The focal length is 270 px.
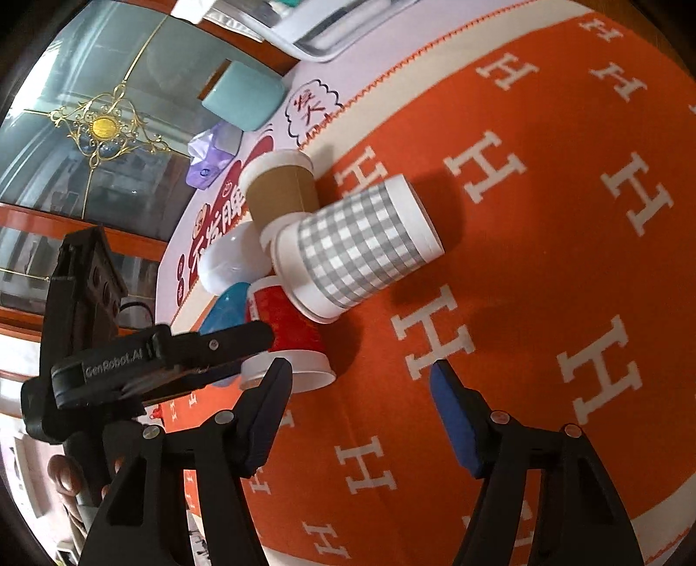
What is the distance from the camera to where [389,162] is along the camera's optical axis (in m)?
0.21

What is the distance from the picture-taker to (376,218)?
0.448ft

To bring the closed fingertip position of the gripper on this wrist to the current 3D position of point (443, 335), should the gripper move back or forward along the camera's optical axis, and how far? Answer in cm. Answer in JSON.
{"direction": "forward", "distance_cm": 3.4}

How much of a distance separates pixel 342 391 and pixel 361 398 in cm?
1.9

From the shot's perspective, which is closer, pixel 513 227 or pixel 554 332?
pixel 554 332

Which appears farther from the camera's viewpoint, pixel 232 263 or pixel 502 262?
pixel 232 263

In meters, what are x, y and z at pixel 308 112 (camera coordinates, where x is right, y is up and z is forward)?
(-0.070, 0.265, 0.311)

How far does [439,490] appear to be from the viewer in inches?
5.61

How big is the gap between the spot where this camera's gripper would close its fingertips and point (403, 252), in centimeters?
6.6

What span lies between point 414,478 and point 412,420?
0.150ft

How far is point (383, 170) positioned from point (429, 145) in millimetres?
46

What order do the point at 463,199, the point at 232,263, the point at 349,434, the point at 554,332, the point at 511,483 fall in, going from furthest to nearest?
1. the point at 232,263
2. the point at 349,434
3. the point at 463,199
4. the point at 554,332
5. the point at 511,483

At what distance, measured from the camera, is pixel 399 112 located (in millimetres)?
212

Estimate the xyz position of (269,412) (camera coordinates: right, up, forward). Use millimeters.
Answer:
(-32, -41, 87)

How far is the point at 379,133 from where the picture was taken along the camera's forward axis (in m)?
0.22

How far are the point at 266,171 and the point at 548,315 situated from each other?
0.786ft

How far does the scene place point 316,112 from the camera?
0.30 meters

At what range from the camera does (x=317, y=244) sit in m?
0.15

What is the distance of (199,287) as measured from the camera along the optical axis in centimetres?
41.8

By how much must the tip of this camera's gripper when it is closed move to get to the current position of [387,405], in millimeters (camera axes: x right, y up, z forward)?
(20, -39, 49)

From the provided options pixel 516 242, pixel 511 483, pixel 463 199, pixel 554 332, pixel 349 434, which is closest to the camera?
pixel 511 483

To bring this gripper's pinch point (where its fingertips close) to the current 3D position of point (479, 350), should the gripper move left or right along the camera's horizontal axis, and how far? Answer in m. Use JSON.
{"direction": "right", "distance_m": 0.072}

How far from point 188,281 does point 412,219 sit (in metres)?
0.51

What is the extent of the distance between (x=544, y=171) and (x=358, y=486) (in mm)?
270

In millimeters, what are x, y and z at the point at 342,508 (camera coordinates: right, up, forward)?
(-13, -185, 183)

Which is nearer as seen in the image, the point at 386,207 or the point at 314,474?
the point at 386,207

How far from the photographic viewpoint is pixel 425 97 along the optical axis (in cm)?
19.6
